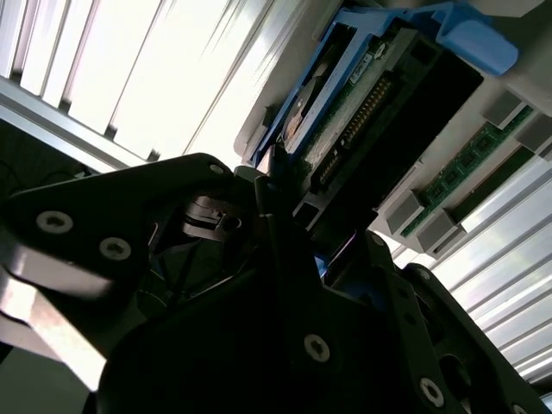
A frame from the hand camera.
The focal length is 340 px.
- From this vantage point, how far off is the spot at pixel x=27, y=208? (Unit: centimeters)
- About 6.7 cm
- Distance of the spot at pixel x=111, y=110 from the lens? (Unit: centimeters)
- About 27.5 cm
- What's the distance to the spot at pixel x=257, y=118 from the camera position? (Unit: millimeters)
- About 264 mm
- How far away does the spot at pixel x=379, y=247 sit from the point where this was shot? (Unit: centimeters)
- About 11.8 cm
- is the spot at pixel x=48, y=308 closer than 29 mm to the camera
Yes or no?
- No
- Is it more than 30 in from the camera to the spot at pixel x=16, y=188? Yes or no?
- Yes
